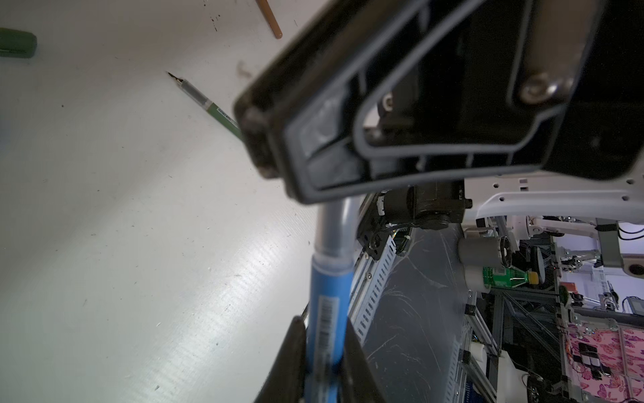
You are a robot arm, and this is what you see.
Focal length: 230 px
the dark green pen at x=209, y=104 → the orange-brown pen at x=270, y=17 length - 0.167 m
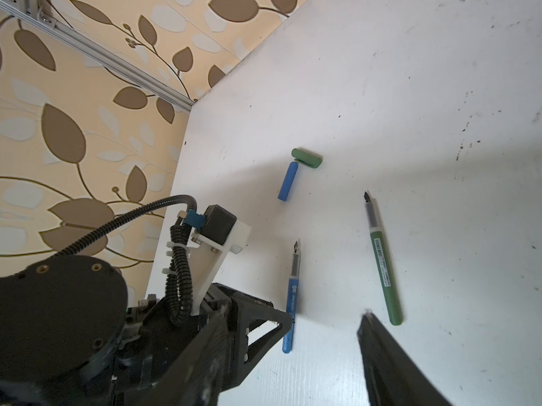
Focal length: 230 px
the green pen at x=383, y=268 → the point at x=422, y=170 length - 0.098 m
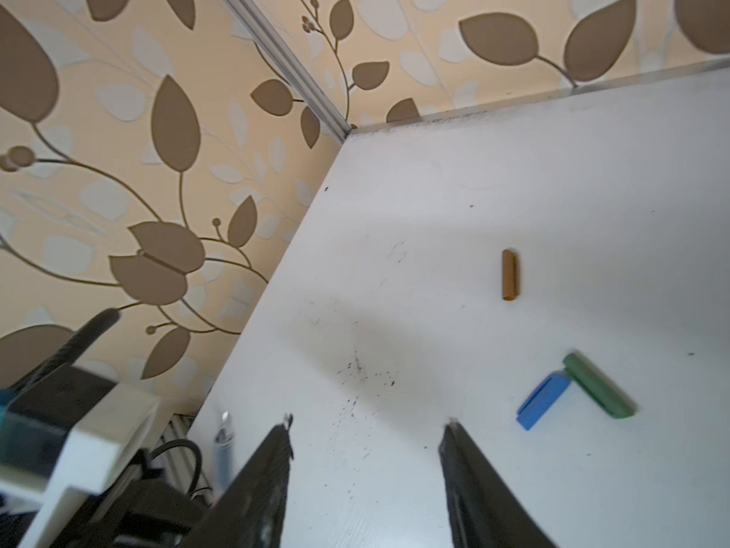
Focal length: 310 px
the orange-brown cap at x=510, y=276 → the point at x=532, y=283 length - 0.024 m
